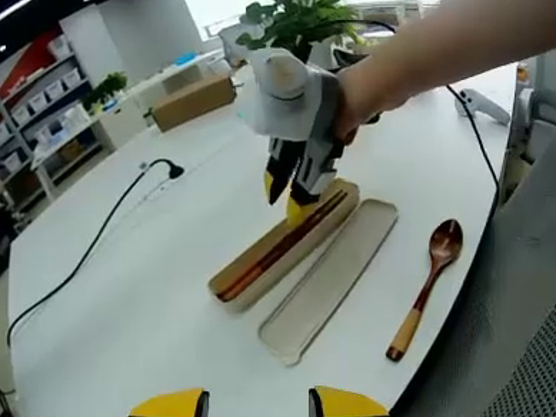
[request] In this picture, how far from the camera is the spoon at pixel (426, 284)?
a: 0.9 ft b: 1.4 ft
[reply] a
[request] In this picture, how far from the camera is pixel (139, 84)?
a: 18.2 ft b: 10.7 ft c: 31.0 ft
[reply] b
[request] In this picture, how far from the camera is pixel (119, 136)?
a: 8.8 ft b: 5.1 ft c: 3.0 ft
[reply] a
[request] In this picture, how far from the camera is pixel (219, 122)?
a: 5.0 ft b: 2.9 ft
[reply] b
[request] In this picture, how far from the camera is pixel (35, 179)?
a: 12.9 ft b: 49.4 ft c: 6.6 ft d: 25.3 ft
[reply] a
